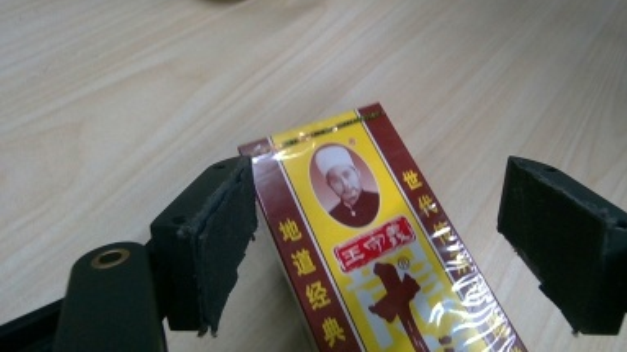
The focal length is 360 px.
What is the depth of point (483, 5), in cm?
22.6
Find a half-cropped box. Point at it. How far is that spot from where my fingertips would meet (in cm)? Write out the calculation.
Where the fingertips would meet: at (377, 179), depth ≈ 11.4 cm
Half-cropped box: at (369, 246), depth ≈ 11.8 cm
Forward = object depth - fingertip depth = 11.8 - 11.4 = 0.4 cm
Right of the fingertips ≈ -0.2 cm
Down from the fingertips ≈ 2.2 cm
Distance = √(forward² + right² + down²) = √(0.4² + (-0.2)² + 2.2²) = 2.2 cm
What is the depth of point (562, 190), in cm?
7.6
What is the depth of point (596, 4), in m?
0.248
